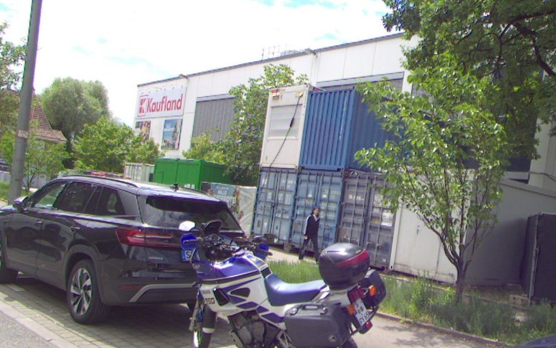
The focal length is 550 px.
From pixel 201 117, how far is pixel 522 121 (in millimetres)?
37744

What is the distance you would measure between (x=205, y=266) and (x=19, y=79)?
14688 mm

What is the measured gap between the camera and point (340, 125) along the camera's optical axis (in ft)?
57.9

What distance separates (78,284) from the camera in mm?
6616

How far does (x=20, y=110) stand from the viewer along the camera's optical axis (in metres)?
17.1

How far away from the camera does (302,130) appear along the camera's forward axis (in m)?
19.3

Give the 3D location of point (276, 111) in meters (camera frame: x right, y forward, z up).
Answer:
(0.03, 20.78, 2.20)

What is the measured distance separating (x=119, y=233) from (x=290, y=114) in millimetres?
14231

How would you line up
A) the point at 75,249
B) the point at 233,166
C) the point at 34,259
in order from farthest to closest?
the point at 233,166
the point at 34,259
the point at 75,249

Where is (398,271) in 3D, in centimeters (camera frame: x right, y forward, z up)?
(329, 1460, -254)

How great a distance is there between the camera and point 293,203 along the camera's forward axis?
1914 centimetres

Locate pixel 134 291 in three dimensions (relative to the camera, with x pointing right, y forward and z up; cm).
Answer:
(-146, 596, -118)

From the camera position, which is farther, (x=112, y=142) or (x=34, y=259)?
(x=112, y=142)

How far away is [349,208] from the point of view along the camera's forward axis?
659 inches

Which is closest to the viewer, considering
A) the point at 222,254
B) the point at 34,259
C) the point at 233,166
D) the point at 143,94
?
the point at 222,254

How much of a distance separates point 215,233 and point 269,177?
50.1ft

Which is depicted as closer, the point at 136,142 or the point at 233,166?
the point at 233,166

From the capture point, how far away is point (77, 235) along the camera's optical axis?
6989mm

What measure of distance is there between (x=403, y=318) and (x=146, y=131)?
4979cm

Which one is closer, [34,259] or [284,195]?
[34,259]

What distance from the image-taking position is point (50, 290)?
8457mm

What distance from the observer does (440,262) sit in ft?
44.4

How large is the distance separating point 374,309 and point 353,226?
11.9m
